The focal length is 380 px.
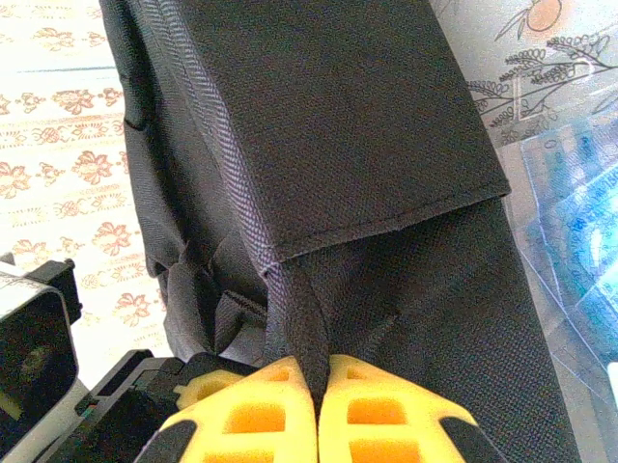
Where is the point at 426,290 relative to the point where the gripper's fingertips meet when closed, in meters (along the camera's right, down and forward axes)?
(0.034, -0.017, 0.024)

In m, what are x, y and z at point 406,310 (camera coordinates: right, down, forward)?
(0.028, 0.024, 0.114)

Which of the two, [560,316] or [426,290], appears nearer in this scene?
[426,290]

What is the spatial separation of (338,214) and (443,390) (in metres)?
0.06

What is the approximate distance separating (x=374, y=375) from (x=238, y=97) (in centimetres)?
7.1

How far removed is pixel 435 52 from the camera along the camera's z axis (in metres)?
0.13

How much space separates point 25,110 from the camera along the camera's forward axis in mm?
680

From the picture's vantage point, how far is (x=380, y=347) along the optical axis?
0.361ft

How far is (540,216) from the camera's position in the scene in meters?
0.15

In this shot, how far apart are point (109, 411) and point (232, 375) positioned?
0.145ft

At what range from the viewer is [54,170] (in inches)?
27.16

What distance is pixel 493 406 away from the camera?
103 millimetres

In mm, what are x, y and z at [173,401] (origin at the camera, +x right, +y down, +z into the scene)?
(-50, 62, 135)

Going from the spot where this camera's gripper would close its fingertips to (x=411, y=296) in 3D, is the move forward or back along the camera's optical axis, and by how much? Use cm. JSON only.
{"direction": "forward", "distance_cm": 2.2}

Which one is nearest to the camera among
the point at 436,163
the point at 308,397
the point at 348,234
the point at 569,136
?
the point at 308,397

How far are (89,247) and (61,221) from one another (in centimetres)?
6.7

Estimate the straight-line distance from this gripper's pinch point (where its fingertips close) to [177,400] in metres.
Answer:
0.07

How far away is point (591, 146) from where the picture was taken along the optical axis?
0.420 ft

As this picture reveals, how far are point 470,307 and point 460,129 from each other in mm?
56

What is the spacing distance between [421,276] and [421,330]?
1.7 cm

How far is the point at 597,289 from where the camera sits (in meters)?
0.14

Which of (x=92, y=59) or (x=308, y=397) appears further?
(x=92, y=59)

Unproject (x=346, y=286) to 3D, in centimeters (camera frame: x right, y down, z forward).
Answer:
(1.0, 1.6, 10.7)

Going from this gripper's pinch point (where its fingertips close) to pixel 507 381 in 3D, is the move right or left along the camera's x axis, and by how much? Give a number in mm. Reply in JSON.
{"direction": "right", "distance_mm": 53}

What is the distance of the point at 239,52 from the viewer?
96mm

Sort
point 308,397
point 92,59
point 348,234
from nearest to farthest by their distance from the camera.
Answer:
1. point 308,397
2. point 348,234
3. point 92,59

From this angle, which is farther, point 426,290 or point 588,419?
point 588,419
